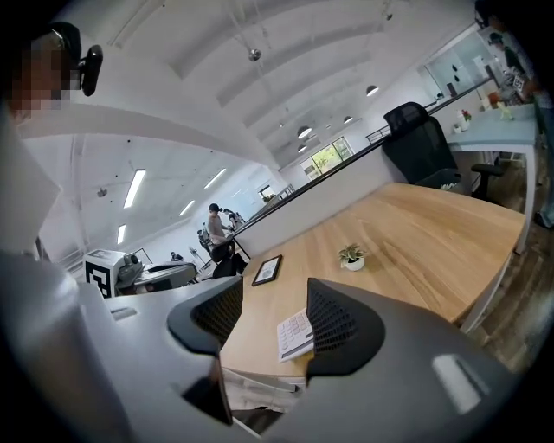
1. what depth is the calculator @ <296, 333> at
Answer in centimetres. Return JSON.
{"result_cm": 27.5}
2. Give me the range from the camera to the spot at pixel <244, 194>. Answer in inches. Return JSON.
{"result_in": 228.9}
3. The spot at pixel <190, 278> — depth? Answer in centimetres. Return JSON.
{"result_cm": 18.1}
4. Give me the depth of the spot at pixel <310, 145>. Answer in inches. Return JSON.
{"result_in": 235.3}
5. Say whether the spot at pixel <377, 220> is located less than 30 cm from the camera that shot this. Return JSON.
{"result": false}
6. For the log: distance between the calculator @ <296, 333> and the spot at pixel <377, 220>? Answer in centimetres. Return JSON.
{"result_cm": 54.1}
